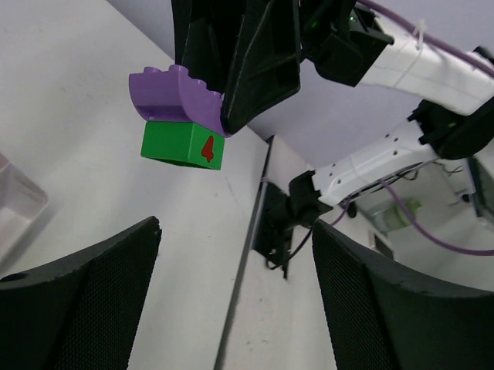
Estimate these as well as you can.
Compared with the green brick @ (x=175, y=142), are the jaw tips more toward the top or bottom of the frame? bottom
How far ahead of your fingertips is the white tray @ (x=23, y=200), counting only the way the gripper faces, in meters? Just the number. 0.112
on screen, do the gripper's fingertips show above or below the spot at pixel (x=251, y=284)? above
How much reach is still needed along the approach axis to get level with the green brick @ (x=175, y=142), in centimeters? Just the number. 2.9
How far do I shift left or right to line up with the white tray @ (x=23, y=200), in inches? left 9.4
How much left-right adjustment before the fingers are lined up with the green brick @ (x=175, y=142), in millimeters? left 29
